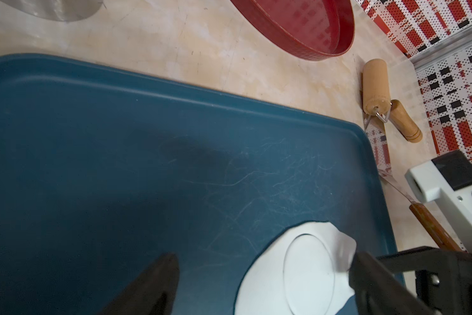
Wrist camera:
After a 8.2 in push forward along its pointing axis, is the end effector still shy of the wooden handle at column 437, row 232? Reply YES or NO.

NO

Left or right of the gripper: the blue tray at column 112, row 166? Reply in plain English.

In the photo, the blue tray at column 112, row 166 is found to the left of the gripper.

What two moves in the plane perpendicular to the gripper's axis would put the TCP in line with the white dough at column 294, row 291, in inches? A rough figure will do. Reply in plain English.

To center the white dough at column 294, row 291 on the tool axis, the gripper moves 1 in right and 4 in down.

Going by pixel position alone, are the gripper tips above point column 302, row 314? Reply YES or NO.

YES.

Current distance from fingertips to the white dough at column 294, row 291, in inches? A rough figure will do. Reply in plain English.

The distance separating the white dough at column 294, row 291 from the fingertips is 4 in.

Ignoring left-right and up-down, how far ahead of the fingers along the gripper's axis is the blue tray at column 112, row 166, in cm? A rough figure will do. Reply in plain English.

Counting only the direction the gripper points, the blue tray at column 112, row 166 is ahead of the jaw tips by 5 cm.

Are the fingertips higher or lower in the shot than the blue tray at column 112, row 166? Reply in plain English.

In the shot, the fingertips appear lower than the blue tray at column 112, row 166.

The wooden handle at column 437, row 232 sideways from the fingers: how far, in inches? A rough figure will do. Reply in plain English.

Lining my fingers up with the wooden handle at column 437, row 232 takes a sideways move of 9 in right.

